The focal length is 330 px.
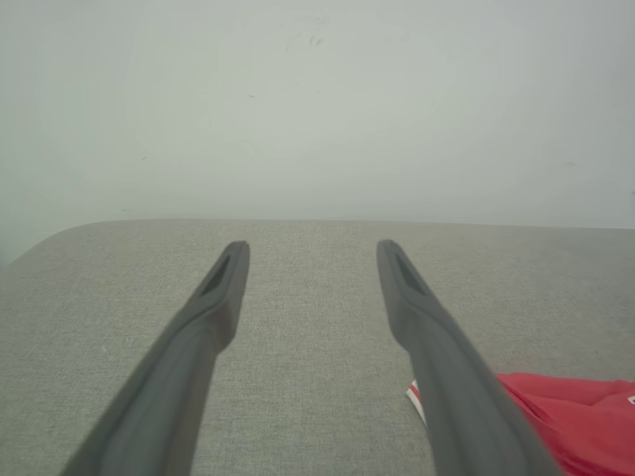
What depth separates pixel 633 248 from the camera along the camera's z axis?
0.457 m

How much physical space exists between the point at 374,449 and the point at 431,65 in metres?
0.574

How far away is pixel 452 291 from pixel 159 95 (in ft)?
1.851

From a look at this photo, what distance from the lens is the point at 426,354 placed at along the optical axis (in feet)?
0.229

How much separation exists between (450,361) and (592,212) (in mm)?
866

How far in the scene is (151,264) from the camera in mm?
382

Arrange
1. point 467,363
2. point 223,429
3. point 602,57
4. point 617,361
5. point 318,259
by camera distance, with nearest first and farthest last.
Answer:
point 467,363 → point 223,429 → point 617,361 → point 318,259 → point 602,57

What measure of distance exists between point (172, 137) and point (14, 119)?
0.289 m

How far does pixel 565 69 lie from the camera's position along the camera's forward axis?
1.811ft

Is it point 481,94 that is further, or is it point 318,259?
point 481,94

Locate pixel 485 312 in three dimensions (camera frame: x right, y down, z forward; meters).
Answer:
(0.167, 0.074, 0.321)

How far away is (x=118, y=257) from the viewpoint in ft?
1.301

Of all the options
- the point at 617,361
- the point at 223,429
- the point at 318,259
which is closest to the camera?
the point at 223,429

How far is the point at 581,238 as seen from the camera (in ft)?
1.562

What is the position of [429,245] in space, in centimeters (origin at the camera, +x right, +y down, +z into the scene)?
(15.1, 1.0, 43.8)

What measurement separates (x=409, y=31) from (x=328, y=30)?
0.444 feet

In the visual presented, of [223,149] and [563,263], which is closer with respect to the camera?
[563,263]

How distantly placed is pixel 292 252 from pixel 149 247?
183mm

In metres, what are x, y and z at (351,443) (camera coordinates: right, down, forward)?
(0.022, 0.135, 0.216)

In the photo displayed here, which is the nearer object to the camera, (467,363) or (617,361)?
(467,363)

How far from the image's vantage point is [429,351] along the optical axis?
69 mm

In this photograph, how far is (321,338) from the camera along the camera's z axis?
0.288 metres

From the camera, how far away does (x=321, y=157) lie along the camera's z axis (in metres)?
0.620
